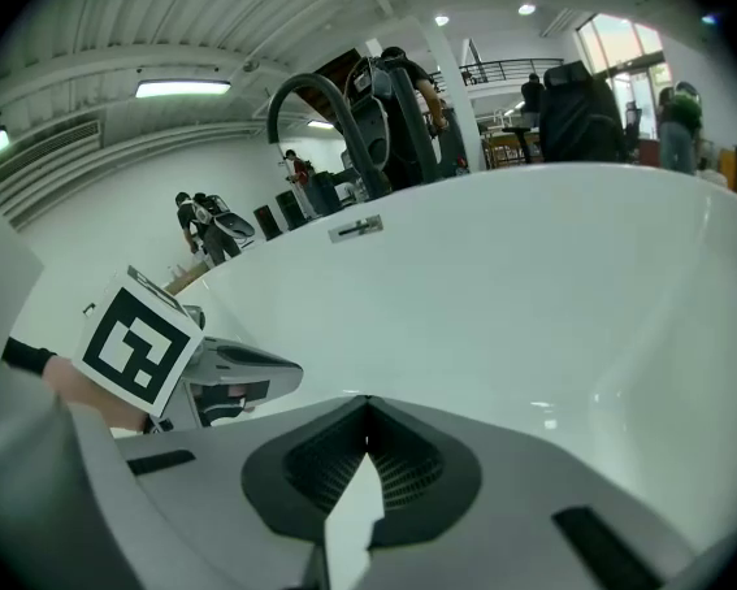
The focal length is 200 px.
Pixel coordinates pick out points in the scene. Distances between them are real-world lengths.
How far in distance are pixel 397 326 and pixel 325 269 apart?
0.638 feet

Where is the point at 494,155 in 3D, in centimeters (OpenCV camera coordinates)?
(135.0, -151.2, 165.9)

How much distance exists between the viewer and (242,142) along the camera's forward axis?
109.75 inches

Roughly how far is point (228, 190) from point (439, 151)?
11.061ft

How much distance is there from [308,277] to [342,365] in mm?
265

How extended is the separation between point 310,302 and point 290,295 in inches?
2.44

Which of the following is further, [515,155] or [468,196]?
[515,155]

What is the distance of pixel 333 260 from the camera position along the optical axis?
0.396m

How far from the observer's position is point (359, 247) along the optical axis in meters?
0.362

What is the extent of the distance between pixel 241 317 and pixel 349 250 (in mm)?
529

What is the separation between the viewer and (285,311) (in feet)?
1.723

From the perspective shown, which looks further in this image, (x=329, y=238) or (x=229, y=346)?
(x=329, y=238)

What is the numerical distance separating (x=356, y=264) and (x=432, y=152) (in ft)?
0.773

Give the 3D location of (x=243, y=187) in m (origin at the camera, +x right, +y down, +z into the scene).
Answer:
(-2.200, -1.921, 2.916)

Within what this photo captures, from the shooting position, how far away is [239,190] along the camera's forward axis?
285.5cm

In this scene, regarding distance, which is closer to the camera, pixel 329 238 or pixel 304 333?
pixel 329 238

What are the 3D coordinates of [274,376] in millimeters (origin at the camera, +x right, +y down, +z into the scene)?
(-86, 74, 163)

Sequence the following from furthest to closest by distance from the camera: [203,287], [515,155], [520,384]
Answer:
[515,155]
[203,287]
[520,384]

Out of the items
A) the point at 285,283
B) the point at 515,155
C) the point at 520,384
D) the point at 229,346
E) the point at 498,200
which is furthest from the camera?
the point at 515,155

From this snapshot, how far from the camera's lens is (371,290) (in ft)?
1.292

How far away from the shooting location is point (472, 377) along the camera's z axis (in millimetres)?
386

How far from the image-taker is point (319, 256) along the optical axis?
404mm

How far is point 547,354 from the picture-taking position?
0.298 metres
